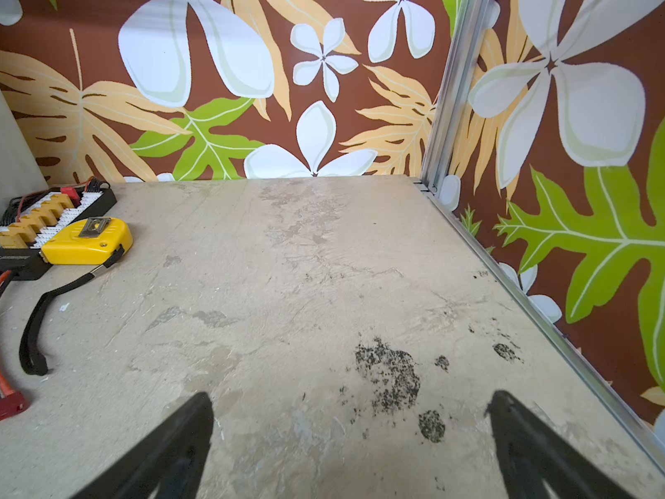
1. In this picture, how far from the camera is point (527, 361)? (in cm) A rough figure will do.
It's roughly 23 centimetres from the lens.
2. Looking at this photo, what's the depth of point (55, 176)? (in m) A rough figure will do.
It's 0.44 metres away.
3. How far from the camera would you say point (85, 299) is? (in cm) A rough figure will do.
Depth: 26 centimetres.
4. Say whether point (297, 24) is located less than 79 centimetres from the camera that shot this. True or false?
true
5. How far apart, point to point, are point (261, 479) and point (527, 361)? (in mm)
About 217 millimetres.
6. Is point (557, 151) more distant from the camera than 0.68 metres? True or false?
false
